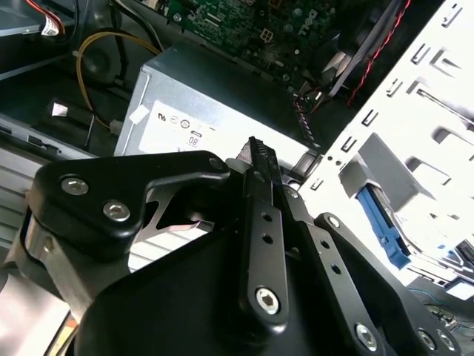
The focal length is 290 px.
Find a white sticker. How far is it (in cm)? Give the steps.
Location: (141, 111)
Edges: (131, 121), (145, 107)
Size in the image = sqrt((145 - 131)^2 + (121 - 107)^2) = 20 px
Actual size ≈ 1.5 cm
Depth = focal length * actual size / size in the image = 290 * 1.5 / 20 = 21.8 cm
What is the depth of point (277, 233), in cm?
8.7
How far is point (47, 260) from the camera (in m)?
0.076
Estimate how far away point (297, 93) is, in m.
0.333
